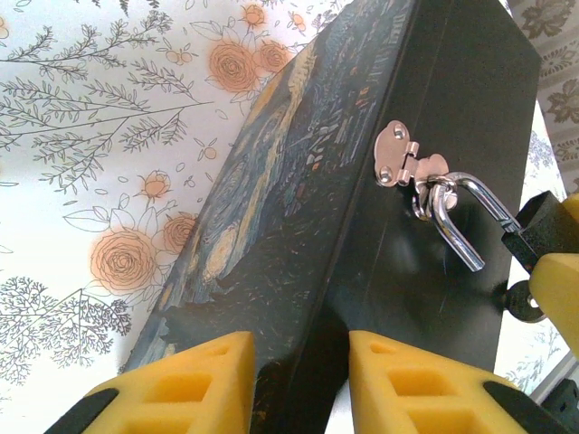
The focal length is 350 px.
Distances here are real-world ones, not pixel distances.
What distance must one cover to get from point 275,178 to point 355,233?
2.51 inches

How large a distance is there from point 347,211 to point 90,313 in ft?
0.637

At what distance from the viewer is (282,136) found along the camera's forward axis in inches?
6.74

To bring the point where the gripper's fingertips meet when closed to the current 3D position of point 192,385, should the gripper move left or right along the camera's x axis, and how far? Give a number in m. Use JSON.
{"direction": "left", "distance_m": 0.022}

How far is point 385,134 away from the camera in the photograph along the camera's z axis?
4.21 inches

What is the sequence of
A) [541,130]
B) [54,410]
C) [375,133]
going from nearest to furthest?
[375,133] → [54,410] → [541,130]

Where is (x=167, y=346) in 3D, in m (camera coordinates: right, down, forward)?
(-0.059, 0.062, 0.167)

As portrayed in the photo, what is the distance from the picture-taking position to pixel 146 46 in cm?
25.5

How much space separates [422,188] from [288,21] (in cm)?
27.4

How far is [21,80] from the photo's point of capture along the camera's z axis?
0.706ft

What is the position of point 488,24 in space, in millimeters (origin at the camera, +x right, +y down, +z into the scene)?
(84, -83, 151)

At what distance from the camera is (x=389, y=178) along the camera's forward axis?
0.105 m

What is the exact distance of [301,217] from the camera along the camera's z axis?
115 mm

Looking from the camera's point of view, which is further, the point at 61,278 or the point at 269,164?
the point at 61,278

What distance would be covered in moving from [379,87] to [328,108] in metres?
0.028

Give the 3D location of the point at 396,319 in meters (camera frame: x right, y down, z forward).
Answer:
(0.031, 0.030, 0.104)

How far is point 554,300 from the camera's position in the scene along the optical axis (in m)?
0.106

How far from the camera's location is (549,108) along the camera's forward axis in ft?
1.863

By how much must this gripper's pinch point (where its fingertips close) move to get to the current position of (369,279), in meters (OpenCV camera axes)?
(0.020, -0.017, 0.005)

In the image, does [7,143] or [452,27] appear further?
[7,143]

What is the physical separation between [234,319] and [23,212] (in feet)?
0.556

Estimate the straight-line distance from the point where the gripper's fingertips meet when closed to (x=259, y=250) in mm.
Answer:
46

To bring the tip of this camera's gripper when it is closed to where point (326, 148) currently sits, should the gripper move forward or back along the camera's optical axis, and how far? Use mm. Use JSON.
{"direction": "forward", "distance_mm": 31}

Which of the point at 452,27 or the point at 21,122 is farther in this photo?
the point at 21,122

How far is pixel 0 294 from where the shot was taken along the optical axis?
19.7cm

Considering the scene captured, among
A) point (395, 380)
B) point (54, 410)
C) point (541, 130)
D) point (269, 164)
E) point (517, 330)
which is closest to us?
point (395, 380)

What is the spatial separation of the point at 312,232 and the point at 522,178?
106 millimetres
